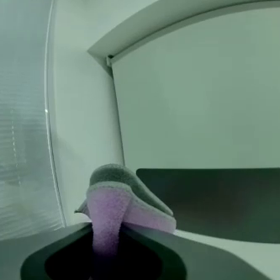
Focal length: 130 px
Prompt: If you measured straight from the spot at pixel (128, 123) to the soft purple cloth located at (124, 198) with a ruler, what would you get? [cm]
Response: About 68 cm.

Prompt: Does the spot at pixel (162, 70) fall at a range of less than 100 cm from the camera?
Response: Yes.

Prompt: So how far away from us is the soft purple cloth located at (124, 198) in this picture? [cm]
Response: About 8 cm.

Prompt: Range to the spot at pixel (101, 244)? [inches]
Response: About 3 in.

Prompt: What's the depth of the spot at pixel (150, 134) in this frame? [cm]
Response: About 68 cm.

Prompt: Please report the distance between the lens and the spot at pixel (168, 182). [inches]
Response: About 17 in.

